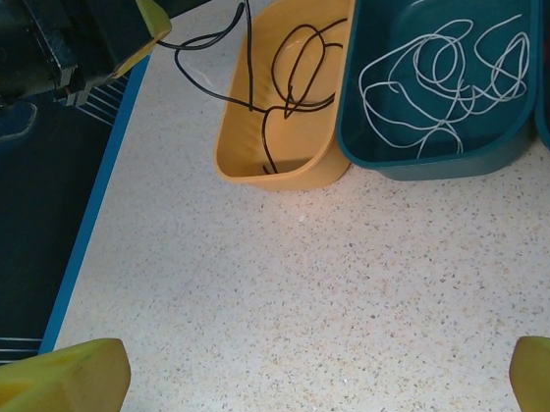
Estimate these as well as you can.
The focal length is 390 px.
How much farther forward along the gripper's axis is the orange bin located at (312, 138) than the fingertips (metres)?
About 0.380 m along the axis.

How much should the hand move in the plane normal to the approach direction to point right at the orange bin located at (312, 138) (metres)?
You'd move 0.003 m left and 0.047 m down.

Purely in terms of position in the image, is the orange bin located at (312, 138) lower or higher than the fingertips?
In the image, the orange bin located at (312, 138) appears higher than the fingertips.

